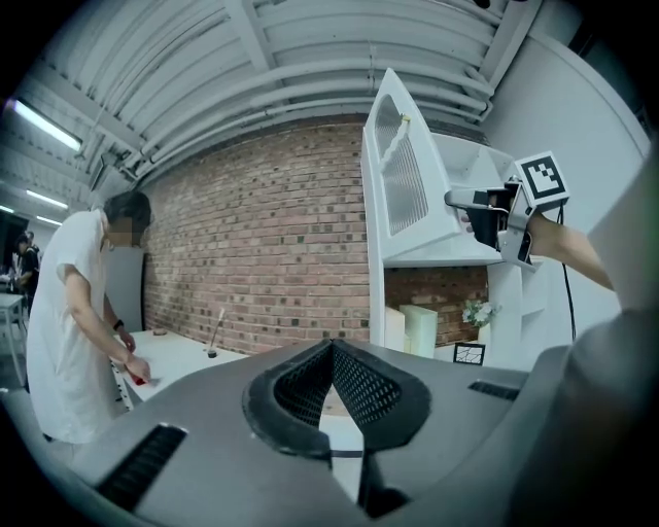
1. Who's closer to the camera, the point at [261, 335] or the point at [404, 196]? Format: JSON
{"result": "point at [404, 196]"}
2. At what distance from the camera does the point at [236, 266] appear in mm? Format: JSON
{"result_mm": 895}
3. The point at [243, 267] — depth in mm? Format: JSON
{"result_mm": 889}
4. Find the distance between the point at [306, 316] and the camera. (Unit: mm) Format: JSON
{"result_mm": 815}
5. Can you measure the point at [306, 316] to the point at [209, 194] in mm? Format: JSON
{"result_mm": 1209}
6. What's the camera depth reading for the point at [413, 266] in mm? Format: JSON
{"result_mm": 695}
7. Where along the depth axis is the point at [209, 194], counting from the camera in mm? Format: JSON
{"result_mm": 1005}
